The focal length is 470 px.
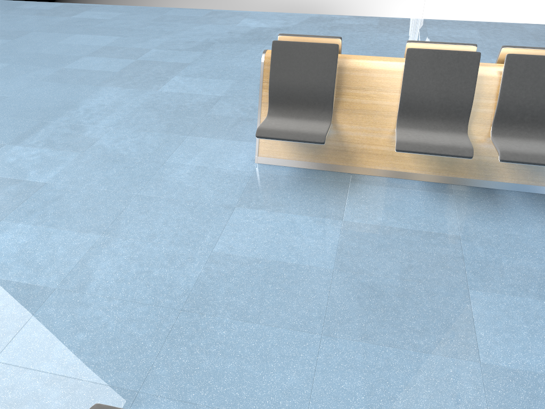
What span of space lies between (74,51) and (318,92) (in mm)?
4346

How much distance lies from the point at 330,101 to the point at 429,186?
37.8 inches

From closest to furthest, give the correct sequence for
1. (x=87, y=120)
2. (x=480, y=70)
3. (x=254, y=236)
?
(x=254, y=236)
(x=480, y=70)
(x=87, y=120)

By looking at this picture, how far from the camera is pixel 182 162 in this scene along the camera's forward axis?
3.79 metres

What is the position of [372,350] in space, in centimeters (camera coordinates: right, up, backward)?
(48, -69, -224)

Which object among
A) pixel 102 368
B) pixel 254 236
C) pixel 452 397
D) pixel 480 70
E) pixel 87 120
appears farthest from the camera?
pixel 87 120

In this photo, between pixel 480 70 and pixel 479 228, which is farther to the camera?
pixel 480 70

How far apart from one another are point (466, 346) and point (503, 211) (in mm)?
1292

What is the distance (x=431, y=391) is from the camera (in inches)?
81.1

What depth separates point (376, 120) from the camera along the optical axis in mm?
3504

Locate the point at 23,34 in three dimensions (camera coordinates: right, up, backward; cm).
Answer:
(-377, 258, -715)

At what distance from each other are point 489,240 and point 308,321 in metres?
1.33

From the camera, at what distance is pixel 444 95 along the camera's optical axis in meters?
3.30

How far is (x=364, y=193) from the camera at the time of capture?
3.39 metres

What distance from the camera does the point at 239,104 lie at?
4.79 meters

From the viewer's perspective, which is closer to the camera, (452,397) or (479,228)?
(452,397)

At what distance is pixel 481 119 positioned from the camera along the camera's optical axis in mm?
3348

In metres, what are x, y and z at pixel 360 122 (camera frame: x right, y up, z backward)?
(0.66, 0.61, -3.53)

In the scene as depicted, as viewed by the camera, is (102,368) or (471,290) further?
(471,290)

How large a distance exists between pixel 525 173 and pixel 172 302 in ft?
8.53

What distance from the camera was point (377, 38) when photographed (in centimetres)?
686

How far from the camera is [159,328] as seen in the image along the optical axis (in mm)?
2366

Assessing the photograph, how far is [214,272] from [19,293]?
106 cm
